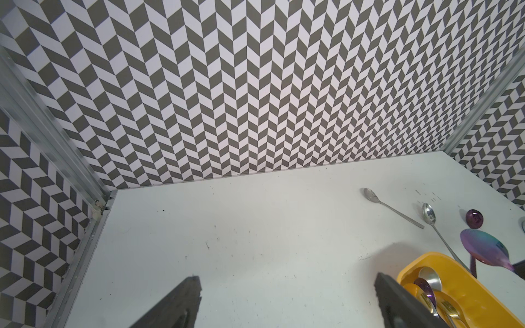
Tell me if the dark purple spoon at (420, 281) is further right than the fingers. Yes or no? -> yes
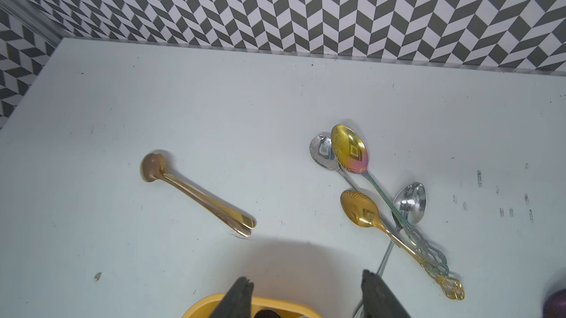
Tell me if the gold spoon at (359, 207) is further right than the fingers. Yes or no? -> yes
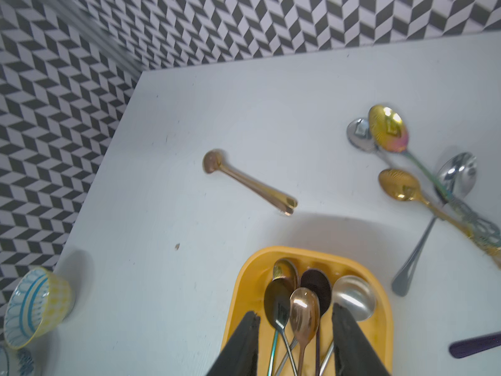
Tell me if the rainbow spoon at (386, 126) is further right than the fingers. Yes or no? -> yes
